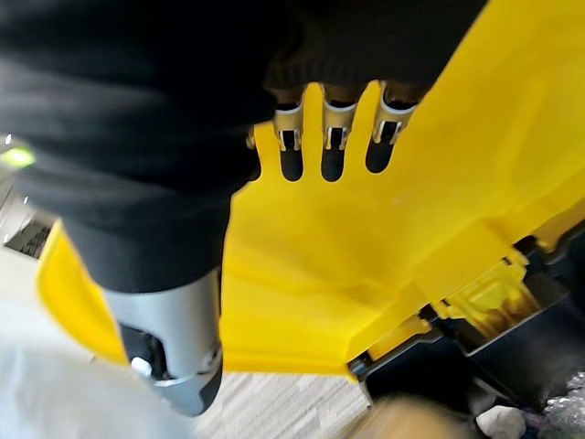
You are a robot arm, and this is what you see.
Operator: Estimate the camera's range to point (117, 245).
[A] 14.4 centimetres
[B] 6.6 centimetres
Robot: B
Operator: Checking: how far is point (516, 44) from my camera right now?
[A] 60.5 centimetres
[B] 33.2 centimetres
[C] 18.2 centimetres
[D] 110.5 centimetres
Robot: C
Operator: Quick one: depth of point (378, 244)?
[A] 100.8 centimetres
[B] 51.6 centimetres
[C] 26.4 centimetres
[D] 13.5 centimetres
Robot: C
